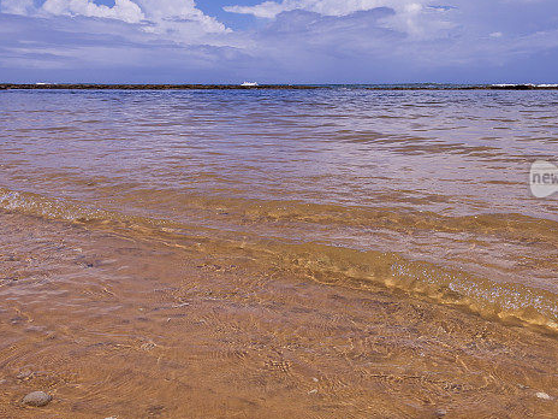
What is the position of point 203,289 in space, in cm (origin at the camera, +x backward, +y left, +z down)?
(-409, 60, 64)

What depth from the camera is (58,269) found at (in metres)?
4.57

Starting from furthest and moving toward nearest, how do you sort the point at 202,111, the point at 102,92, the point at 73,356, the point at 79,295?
1. the point at 102,92
2. the point at 202,111
3. the point at 79,295
4. the point at 73,356

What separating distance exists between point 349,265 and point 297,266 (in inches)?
18.9

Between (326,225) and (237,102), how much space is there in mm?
36568

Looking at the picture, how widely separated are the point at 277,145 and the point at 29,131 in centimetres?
914

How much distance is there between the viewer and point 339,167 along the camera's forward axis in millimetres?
9112

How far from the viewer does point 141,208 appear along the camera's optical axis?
22.0ft

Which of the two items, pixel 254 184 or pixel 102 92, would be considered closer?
pixel 254 184

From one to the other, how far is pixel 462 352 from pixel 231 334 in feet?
4.85

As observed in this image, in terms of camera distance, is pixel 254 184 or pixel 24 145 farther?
pixel 24 145

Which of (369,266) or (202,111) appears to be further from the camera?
(202,111)

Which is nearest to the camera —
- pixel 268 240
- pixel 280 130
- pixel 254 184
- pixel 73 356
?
pixel 73 356

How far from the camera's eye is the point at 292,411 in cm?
251

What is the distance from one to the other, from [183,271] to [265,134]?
37.7 feet

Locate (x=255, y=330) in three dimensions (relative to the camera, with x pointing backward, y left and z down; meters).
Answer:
(-3.37, 0.15, 0.80)

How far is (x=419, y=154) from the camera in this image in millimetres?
10626

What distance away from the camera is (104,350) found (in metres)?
3.10

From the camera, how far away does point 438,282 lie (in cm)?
410

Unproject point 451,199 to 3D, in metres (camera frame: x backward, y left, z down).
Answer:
(-6.61, -2.38, -0.14)

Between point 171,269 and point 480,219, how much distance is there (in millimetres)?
3530

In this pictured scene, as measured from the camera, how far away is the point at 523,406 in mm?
2519

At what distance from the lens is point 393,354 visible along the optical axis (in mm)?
3037
